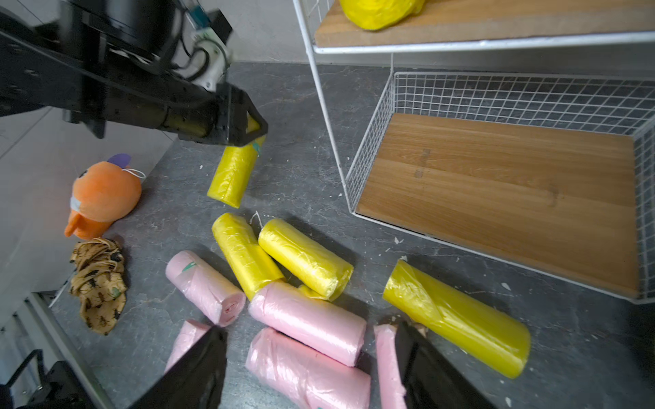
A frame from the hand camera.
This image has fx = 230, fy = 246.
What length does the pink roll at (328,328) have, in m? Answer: Around 0.14 m
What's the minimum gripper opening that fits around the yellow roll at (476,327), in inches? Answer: Around 2 in
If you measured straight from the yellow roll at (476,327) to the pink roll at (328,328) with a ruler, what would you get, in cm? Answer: Around 15 cm
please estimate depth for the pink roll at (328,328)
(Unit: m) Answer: Around 0.26 m
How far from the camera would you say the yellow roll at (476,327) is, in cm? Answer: Around 22 cm
